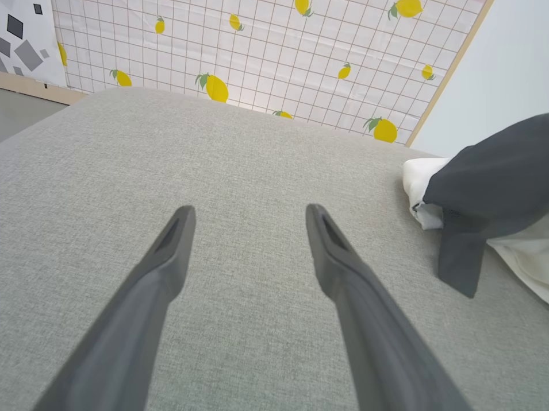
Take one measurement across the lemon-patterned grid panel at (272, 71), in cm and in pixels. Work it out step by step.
Actual span ≈ 125.3 cm
Edge pixels: (65, 71), (453, 71)
Apparent span = 453 - 65 = 388 px
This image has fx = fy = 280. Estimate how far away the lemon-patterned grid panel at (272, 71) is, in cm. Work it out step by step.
Depth = focal length × actual span / apparent span = 280 × 125.3 / 388 = 90.4 cm
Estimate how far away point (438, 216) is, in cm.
26.8
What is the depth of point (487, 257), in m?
0.258
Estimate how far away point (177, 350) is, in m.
0.162
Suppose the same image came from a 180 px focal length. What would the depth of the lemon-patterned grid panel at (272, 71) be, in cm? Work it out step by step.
Depth = focal length × actual span / apparent span = 180 × 125.3 / 388 = 58.1 cm
